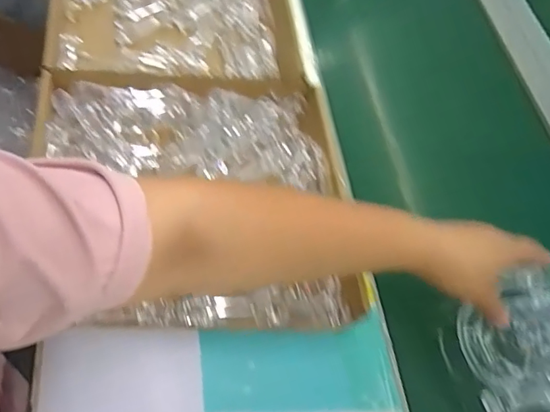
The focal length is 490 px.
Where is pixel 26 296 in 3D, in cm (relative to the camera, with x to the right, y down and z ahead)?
(-13.5, 5.0, 24.5)

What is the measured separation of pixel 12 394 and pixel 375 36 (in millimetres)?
1415

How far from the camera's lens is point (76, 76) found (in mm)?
499

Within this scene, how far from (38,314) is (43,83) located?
31.9 cm

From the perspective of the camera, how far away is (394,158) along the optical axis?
1702mm

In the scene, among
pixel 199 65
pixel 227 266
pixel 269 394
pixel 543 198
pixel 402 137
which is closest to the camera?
pixel 227 266

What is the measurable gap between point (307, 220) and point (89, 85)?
0.989 feet

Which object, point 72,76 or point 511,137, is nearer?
point 72,76

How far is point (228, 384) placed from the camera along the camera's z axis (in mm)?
458

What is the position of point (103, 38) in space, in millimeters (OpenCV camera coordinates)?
(-234, -231, 618)

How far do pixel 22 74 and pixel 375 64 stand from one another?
3.725 feet

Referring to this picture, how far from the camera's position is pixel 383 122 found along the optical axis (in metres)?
1.685

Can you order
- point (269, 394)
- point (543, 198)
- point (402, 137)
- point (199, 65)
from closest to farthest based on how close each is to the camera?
point (269, 394), point (199, 65), point (543, 198), point (402, 137)

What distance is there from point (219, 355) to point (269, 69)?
0.367 metres

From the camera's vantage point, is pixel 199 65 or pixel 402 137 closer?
pixel 199 65

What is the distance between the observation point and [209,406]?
44.6 cm

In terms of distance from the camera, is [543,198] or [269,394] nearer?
[269,394]

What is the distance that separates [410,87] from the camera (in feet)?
5.223

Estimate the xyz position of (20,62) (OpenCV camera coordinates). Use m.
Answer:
(-0.449, -0.256, 0.772)

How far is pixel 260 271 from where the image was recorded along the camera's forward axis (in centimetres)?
37.2

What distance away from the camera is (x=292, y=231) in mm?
366

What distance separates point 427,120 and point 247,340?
4.228ft

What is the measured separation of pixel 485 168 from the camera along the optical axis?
158.2cm
